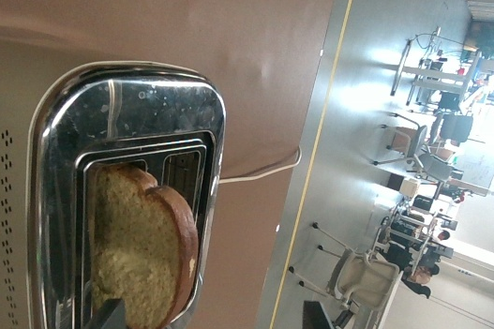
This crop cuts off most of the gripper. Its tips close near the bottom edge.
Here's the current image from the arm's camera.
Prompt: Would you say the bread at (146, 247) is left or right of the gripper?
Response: left

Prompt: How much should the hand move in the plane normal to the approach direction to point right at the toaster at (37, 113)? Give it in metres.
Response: left by 0.091 m, up by 0.091 m

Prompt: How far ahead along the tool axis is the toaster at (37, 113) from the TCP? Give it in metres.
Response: approx. 0.029 m

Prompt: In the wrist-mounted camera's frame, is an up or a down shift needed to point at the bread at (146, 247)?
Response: up

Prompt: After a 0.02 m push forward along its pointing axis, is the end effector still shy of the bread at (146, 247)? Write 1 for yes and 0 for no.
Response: 1

